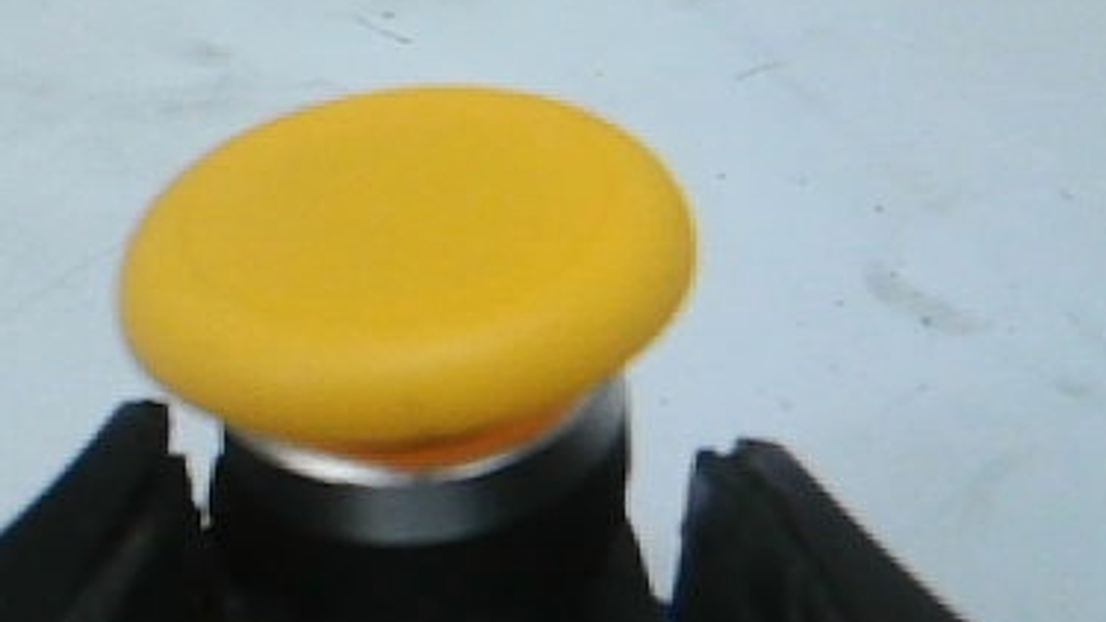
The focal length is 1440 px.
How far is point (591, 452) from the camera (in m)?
0.10
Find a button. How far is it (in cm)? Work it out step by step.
Position in the image: (402, 272)
Opposite edges: (122, 275), (688, 275)
Apparent span = 688 − 122 = 566 px
Physical span ≈ 4.0 cm
Distance from the camera = focal length × physical span / apparent span = 1440 × 4.0 / 566 = 10.2 cm
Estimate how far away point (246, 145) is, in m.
0.11
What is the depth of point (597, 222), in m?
0.10
